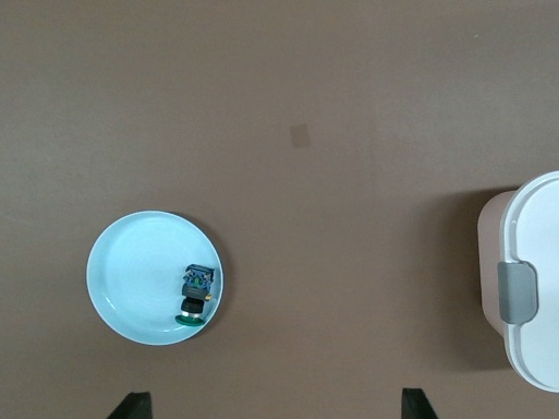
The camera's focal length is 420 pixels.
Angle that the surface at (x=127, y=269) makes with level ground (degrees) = 0
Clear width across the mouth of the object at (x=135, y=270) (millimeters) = 174
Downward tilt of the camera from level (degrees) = 85
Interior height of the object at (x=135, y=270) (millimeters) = 14
